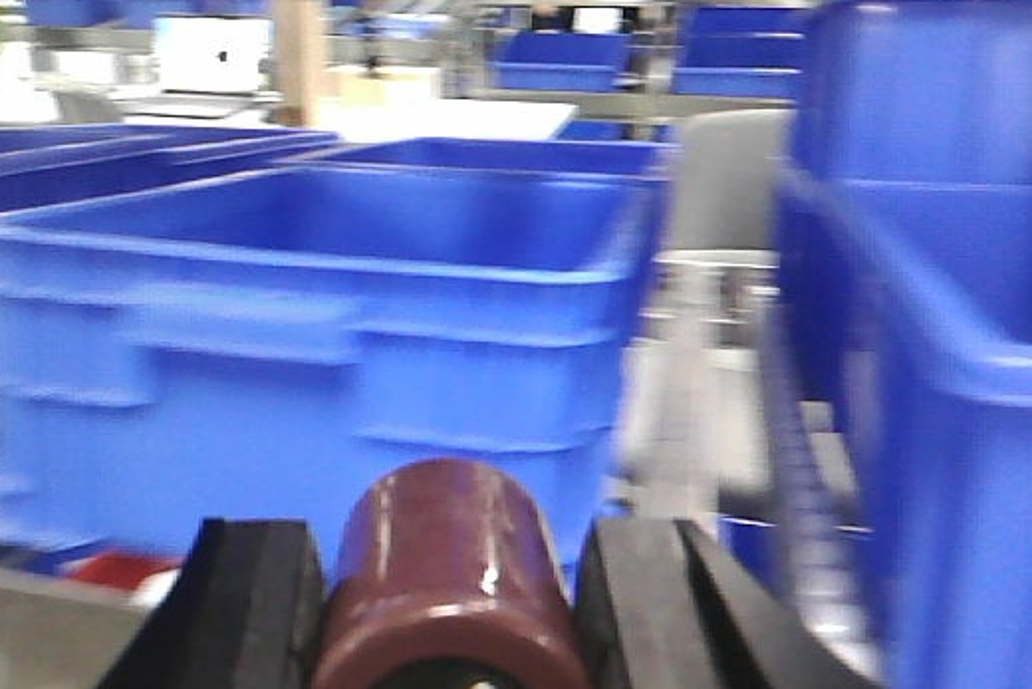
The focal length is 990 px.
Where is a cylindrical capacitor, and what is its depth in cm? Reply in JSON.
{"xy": [455, 576], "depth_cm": 10.3}
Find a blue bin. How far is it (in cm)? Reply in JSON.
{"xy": [308, 306], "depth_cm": 42.7}
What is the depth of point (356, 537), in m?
0.120
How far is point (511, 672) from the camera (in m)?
0.098
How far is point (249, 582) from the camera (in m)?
0.099
